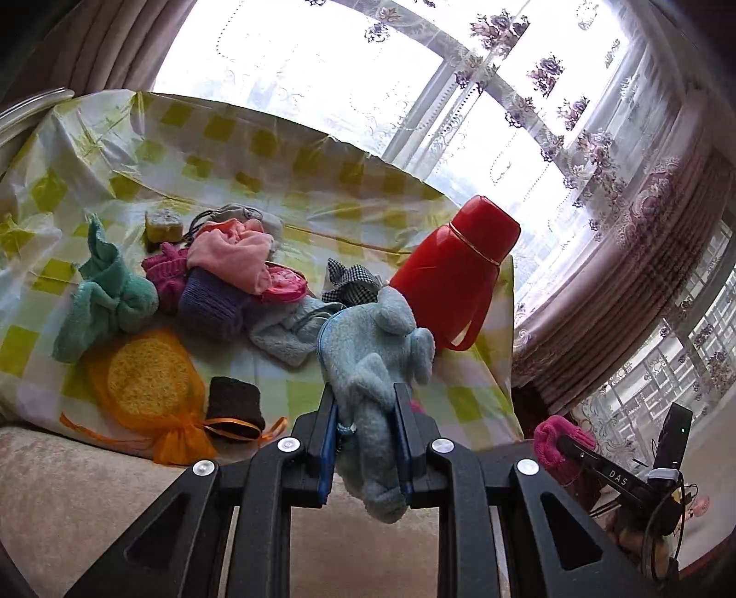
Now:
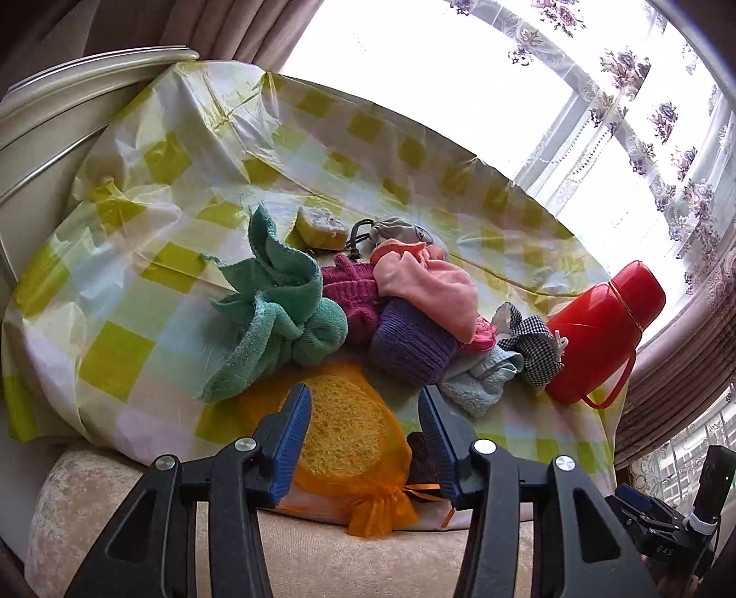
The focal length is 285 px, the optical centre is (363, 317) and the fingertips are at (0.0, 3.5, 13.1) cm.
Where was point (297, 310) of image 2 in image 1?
[112, 286]
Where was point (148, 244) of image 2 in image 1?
[37, 262]
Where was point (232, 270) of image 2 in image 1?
[82, 268]
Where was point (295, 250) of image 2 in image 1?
[108, 242]
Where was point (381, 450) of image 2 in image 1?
[182, 393]
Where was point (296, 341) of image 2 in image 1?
[117, 311]
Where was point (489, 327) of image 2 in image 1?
[298, 281]
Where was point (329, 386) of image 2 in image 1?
[145, 346]
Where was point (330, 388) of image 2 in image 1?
[146, 348]
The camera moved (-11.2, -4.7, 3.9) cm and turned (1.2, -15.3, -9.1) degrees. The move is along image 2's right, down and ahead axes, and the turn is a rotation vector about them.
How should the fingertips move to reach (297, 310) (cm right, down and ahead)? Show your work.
In image 1: (112, 286)
Lens distortion: too large to triangulate
Estimated depth: about 17.9 cm
Right of the camera = (x - centre x) * depth / focal length = (297 - 363) * 17.9 / 285 = -4.1 cm
Down from the camera = (y - centre y) * depth / focal length = (310 - 317) * 17.9 / 285 = -0.4 cm
Offset = (right, down, depth) - fingertips = (-4.1, -0.4, 17.9) - (0.0, 3.5, 13.1) = (-4.1, -3.9, 4.8) cm
Between the fingers? no
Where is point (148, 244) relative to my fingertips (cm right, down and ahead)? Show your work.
In image 1: (37, 262)
Lens distortion: too large to triangulate
Estimated depth: about 22.1 cm
Right of the camera: about -21.8 cm
Down from the camera: about -7.5 cm
Offset = (right, down, depth) - fingertips = (-21.8, -7.5, 22.1) - (0.0, 3.5, 13.1) = (-21.8, -11.0, 9.0) cm
Between the fingers? no
